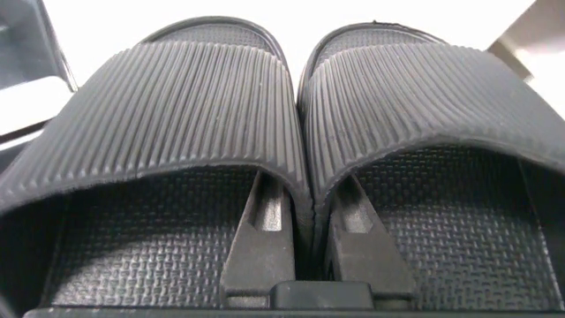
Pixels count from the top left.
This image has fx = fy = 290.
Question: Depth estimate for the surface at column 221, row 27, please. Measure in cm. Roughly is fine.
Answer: 17 centimetres

